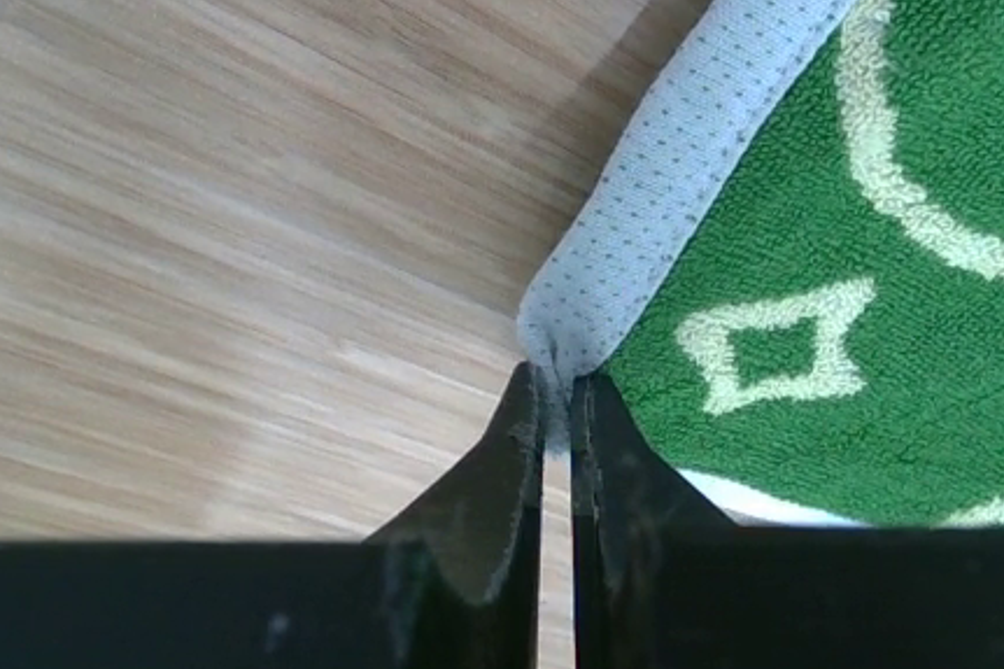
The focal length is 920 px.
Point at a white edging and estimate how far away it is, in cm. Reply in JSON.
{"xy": [702, 136], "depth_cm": 13.3}
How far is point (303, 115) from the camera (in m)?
0.130
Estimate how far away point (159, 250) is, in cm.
14.1
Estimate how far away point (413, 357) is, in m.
0.161
